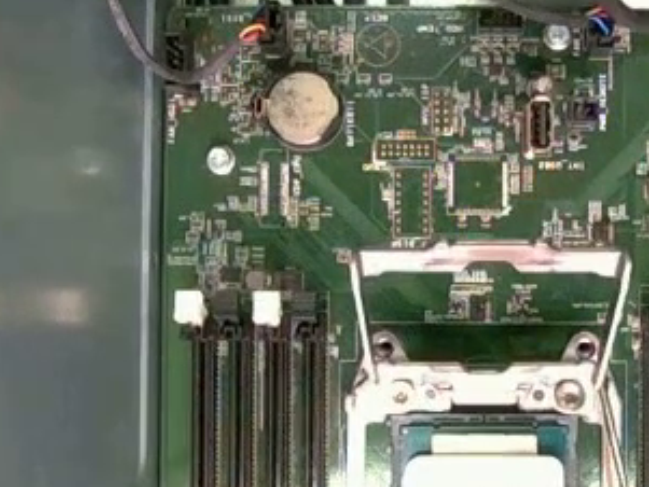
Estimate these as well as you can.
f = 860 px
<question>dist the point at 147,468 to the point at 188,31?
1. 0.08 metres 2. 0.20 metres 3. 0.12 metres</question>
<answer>3. 0.12 metres</answer>
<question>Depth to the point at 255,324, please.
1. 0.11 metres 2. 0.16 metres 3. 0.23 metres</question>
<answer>3. 0.23 metres</answer>
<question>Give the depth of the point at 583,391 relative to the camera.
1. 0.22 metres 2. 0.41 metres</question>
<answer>1. 0.22 metres</answer>
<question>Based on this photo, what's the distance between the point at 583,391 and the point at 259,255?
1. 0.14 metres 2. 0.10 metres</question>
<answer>2. 0.10 metres</answer>
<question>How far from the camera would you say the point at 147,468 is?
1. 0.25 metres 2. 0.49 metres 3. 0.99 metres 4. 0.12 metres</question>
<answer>1. 0.25 metres</answer>
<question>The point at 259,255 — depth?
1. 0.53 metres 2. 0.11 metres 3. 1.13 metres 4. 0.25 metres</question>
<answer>4. 0.25 metres</answer>
